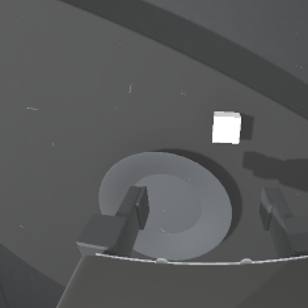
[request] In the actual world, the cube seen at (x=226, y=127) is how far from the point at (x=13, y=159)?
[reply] 337 millimetres
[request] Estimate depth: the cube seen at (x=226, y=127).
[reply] 231 millimetres
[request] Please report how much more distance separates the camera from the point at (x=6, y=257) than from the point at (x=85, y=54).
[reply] 1713 millimetres
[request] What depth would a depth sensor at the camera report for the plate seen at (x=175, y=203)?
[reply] 308 millimetres
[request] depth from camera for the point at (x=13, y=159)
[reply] 360 millimetres
